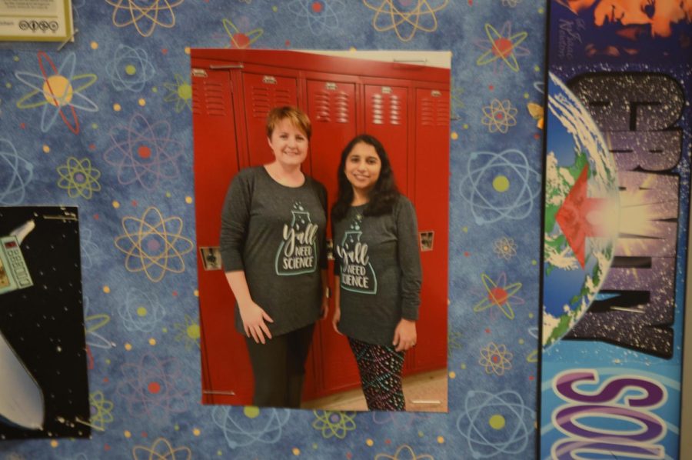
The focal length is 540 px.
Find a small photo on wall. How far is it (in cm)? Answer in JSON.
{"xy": [304, 231], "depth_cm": 22.9}
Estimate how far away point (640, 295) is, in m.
0.229
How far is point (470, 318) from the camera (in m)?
0.235
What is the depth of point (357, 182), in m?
0.228
